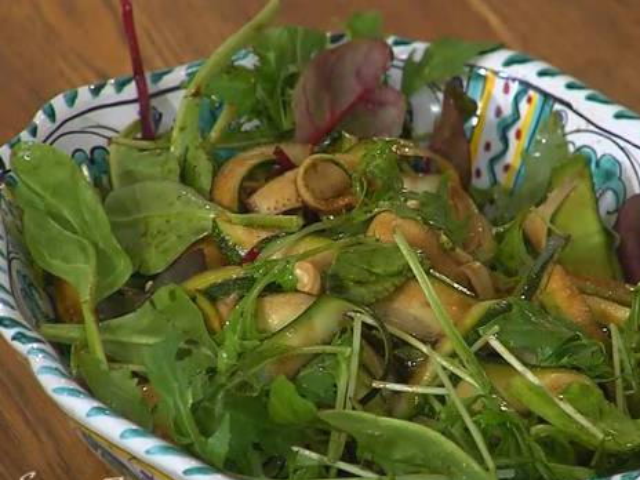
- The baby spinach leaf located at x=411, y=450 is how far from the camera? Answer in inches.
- 22.6 in
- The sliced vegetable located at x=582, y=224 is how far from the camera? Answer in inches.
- 27.1 in
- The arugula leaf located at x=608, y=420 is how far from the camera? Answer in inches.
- 23.1 in
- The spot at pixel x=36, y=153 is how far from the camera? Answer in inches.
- 25.9 in
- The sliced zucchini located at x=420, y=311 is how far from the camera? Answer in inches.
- 24.4 in
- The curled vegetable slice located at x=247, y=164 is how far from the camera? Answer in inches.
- 27.0 in
